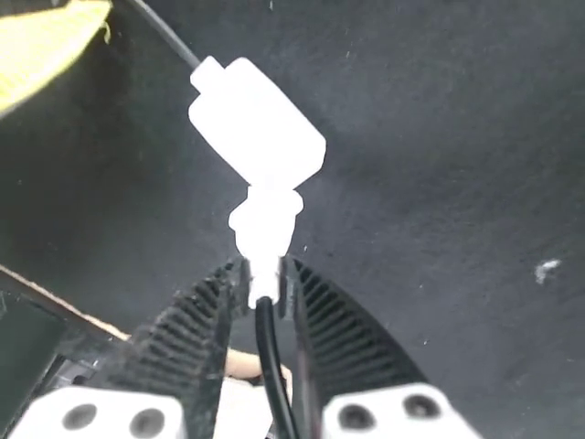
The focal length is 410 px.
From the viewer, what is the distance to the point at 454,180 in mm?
175

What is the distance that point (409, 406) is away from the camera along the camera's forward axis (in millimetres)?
77

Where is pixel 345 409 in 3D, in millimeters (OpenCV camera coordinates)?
(11, 35, 75)

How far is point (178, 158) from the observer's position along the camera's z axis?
0.182 metres

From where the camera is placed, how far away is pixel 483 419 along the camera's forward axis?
272 mm

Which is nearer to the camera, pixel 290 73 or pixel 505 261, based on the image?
pixel 290 73

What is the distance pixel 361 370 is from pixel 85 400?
5.3 centimetres

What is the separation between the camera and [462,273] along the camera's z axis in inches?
7.99

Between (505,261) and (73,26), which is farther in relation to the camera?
(505,261)

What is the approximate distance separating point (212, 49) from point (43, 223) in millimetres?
128

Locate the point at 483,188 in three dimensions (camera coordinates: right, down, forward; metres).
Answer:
(0.083, -0.011, 0.176)

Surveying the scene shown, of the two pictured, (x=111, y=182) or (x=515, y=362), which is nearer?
(x=111, y=182)

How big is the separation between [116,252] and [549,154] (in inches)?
8.05

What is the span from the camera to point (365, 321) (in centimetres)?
10.0

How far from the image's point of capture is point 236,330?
0.243 meters

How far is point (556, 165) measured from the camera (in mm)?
167

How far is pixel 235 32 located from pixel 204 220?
88mm
